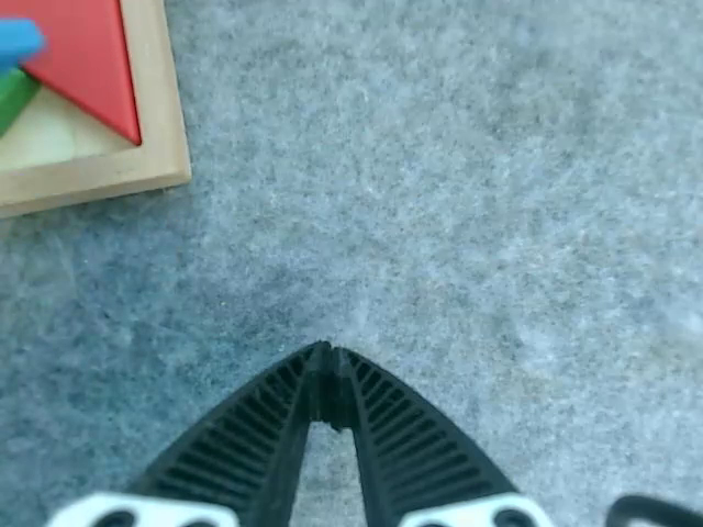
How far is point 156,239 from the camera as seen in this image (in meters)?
0.140

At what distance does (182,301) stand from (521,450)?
10.2 cm

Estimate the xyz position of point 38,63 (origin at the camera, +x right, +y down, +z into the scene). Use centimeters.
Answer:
(-8.9, -5.5, 13.5)

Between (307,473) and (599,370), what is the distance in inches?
3.37

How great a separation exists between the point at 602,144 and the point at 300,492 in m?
0.131

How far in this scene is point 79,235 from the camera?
14.0 cm

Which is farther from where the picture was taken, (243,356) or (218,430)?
(243,356)

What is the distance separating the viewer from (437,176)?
14.5cm

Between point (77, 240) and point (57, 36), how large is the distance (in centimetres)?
5.6

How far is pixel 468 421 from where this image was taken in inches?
5.39

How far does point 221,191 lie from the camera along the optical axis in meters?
0.142

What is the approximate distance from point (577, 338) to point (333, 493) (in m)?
0.080

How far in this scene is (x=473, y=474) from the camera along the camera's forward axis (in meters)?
0.084

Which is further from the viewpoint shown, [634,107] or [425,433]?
[634,107]

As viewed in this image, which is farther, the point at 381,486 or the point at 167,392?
the point at 167,392

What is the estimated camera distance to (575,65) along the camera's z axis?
5.91 inches

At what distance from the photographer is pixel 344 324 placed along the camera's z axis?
0.139 meters

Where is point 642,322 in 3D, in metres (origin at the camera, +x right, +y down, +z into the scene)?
(0.079, 0.017, 0.141)

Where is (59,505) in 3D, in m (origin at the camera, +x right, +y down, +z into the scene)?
(-0.080, 0.063, 0.130)

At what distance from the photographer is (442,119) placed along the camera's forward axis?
0.482ft

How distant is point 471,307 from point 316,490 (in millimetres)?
65
